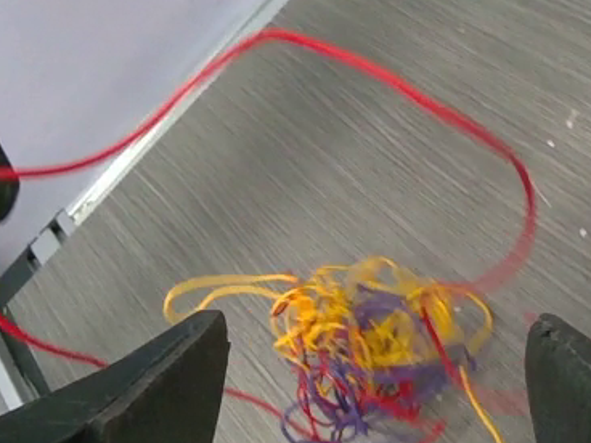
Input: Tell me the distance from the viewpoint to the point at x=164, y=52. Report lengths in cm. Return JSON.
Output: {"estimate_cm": 59.8}
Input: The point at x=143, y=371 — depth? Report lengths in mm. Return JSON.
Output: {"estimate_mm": 110}
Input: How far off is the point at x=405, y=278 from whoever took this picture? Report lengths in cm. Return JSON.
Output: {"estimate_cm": 36.9}
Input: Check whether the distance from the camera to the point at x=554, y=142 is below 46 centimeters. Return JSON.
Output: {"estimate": true}
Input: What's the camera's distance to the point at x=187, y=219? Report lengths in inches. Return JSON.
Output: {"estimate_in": 18.7}
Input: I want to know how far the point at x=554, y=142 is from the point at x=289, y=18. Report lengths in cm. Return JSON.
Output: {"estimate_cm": 23.2}
